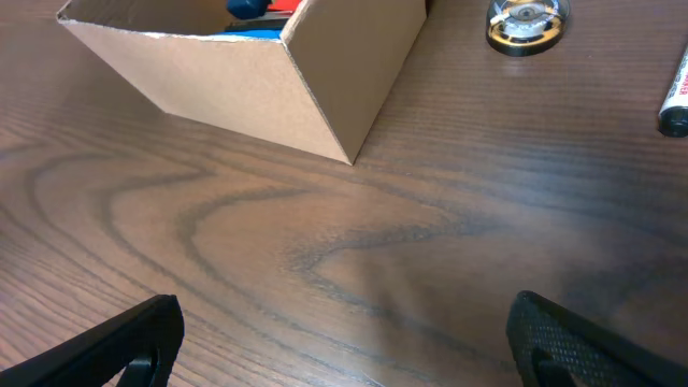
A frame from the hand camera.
left-right and up-down from the gripper's centerline to the marker at (674, 109) (mm):
159 to the right, 39 up
the marker at (674, 109) forward separation from the gripper tips along the tool axis (mm):
96
